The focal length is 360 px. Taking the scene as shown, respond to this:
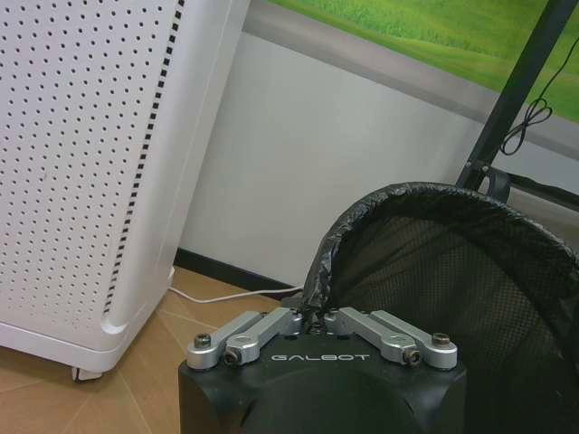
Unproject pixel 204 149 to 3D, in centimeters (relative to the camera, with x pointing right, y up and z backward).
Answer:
(-17.3, 14.7, -72.3)

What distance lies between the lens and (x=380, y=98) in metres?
0.942

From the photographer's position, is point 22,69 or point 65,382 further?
point 65,382

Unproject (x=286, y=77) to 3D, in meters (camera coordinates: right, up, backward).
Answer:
(-0.011, 0.379, -0.932)

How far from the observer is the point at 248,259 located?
3.550 feet

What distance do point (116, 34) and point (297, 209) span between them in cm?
67.4

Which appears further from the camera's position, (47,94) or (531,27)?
(531,27)

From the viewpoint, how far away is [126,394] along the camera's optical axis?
627 mm

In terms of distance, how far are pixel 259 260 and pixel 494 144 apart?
69.3cm

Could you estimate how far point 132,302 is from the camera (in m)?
0.585

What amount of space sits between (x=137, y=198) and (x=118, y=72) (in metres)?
0.163

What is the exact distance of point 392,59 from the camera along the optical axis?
0.914 metres

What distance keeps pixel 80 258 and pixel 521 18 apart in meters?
1.104

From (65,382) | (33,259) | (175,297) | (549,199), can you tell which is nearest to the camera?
(33,259)

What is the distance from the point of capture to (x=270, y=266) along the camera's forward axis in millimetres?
1086

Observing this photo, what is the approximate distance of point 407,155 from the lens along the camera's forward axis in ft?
3.227

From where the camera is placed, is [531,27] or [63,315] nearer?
[63,315]

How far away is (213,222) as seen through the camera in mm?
1051

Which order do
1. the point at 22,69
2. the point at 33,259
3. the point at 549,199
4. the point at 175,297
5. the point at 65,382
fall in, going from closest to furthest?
the point at 22,69 < the point at 33,259 < the point at 65,382 < the point at 549,199 < the point at 175,297

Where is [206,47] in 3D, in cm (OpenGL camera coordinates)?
(-11.4, 23.8, -48.4)

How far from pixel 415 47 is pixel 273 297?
0.796m

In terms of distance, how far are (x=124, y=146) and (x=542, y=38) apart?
0.875 meters

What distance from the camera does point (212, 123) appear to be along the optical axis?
2.317 ft
